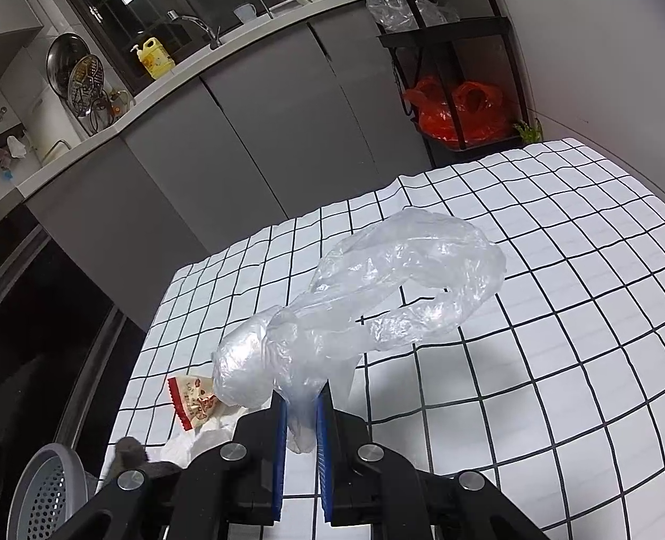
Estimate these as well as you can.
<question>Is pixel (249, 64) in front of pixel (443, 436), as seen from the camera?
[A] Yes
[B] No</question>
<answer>B</answer>
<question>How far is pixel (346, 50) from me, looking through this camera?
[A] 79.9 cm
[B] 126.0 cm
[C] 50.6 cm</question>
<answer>A</answer>
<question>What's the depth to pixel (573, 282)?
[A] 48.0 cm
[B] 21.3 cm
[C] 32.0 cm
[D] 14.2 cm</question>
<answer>B</answer>
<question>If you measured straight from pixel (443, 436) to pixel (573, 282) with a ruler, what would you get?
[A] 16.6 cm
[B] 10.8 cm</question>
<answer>A</answer>
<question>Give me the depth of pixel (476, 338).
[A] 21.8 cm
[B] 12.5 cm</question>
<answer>A</answer>
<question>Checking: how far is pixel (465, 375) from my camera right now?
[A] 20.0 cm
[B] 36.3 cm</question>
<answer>A</answer>
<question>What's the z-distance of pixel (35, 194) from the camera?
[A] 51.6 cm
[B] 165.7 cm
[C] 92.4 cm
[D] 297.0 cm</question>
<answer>A</answer>
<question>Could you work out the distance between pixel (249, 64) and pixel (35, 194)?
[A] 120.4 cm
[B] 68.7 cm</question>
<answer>B</answer>
